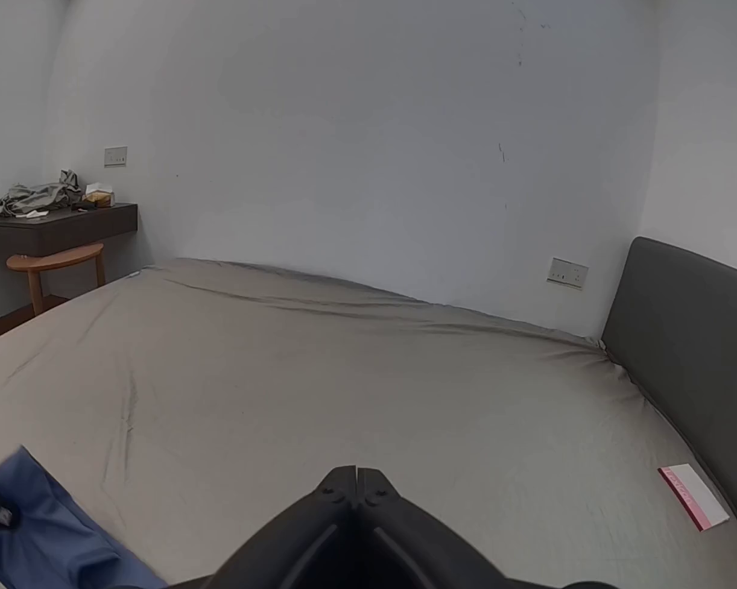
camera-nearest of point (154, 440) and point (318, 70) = Point (154, 440).
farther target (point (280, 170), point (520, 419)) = Point (280, 170).
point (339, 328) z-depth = 1.019 m.
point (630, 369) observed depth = 1.037 m.
